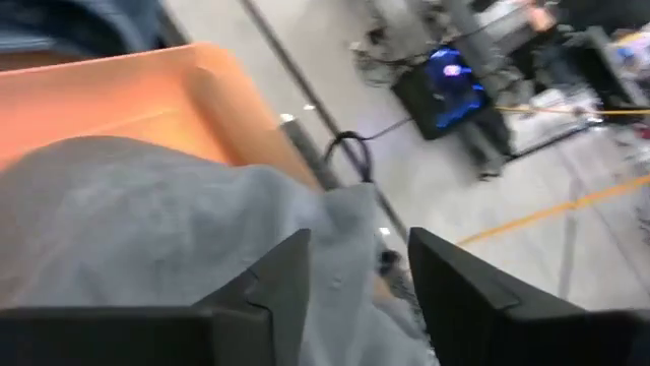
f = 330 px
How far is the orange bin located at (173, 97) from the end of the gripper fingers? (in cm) 20.4 centimetres
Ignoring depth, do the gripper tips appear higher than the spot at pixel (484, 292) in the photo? yes
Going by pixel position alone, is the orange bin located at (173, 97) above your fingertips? yes
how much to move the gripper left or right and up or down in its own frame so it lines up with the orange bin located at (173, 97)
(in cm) left by 12.6 centimetres, up by 3.1 centimetres
